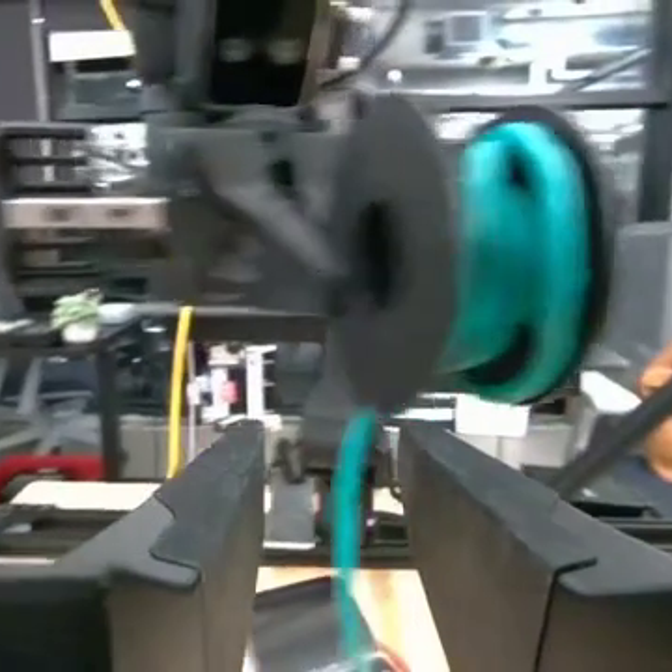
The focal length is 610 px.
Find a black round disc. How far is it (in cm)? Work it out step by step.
Location: (394, 236)
Endpoints: (392, 98), (392, 409)
Apparent size = 409 − 98 = 311 px
Real size ≈ 6.4 cm
Distance from the camera = focal length × real size / apparent size = 610 × 6.4 / 311 = 12.6 cm
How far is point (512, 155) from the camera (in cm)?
11.7
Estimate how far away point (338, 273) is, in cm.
14.8
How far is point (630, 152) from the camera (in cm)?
327.6
